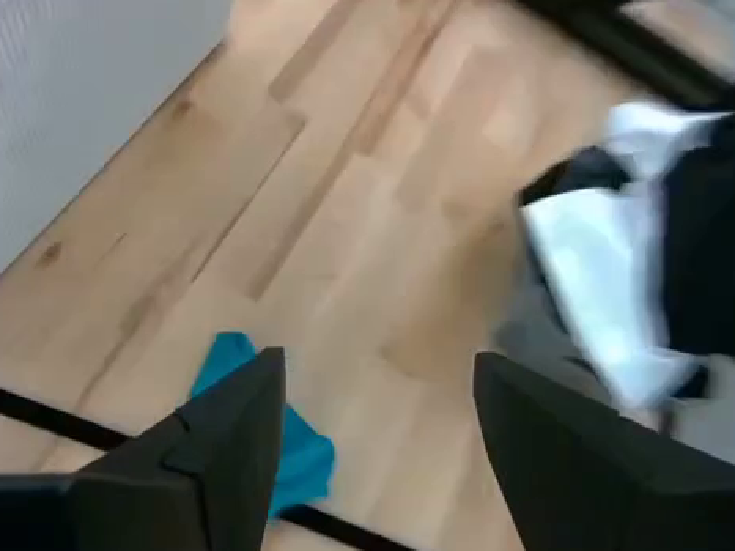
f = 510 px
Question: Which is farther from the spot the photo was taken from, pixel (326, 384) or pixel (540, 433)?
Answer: pixel (326, 384)

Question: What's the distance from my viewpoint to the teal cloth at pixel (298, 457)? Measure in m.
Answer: 0.31

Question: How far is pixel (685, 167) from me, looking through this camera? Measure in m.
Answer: 0.31

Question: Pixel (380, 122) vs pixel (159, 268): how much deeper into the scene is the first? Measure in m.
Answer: 0.11

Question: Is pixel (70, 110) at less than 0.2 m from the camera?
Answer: no

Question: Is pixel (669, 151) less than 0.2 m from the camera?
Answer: no

